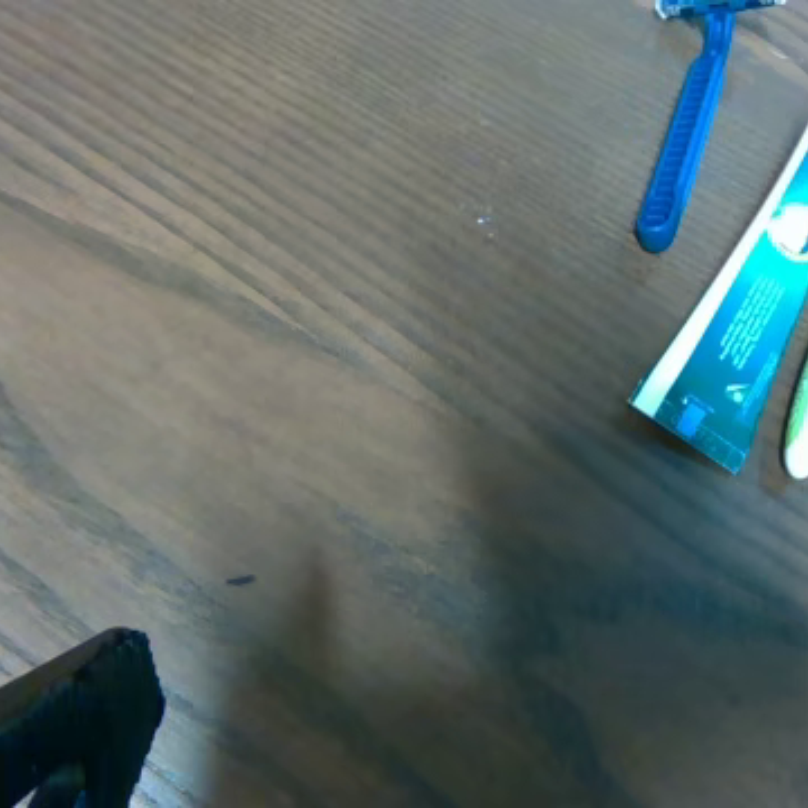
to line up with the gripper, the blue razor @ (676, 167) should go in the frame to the left.
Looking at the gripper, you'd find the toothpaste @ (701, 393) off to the right in this shot.
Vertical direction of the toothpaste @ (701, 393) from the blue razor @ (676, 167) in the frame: down
